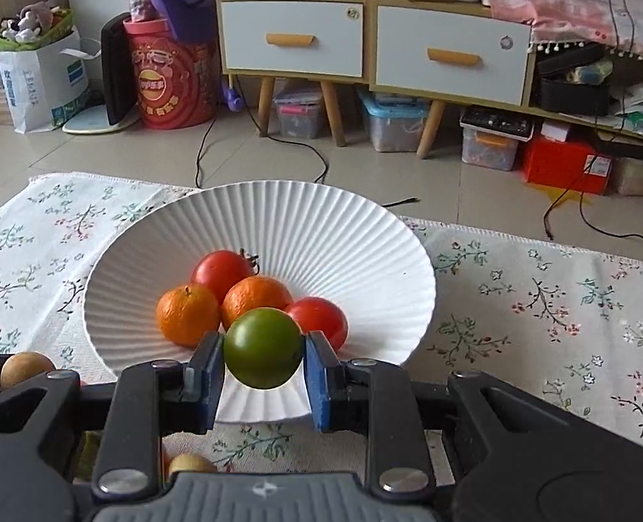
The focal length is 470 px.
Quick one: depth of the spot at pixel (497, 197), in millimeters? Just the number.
1056
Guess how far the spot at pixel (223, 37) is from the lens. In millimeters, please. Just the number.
1086
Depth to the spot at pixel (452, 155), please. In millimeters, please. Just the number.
1201
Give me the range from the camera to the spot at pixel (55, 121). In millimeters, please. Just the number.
1370
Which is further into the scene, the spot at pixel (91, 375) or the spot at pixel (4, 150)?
spot at pixel (4, 150)
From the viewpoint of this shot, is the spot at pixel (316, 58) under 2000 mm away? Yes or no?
yes
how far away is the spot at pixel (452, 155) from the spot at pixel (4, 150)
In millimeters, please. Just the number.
1392
